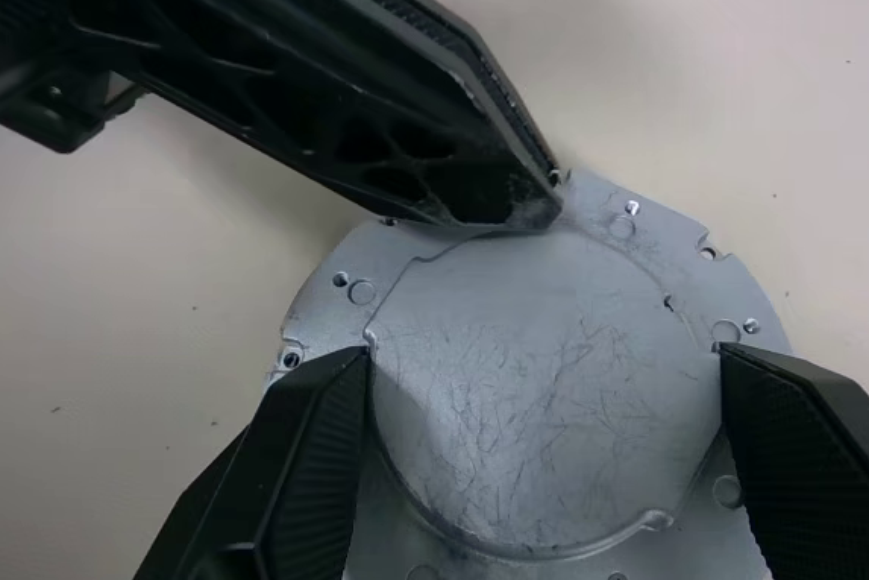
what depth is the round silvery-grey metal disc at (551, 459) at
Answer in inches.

Roughly 3.6 inches.

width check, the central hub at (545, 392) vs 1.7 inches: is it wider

yep

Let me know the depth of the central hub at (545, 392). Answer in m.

It's 0.094 meters away.

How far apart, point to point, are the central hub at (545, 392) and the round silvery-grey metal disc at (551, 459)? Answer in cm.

My estimate is 1.0 centimeters.

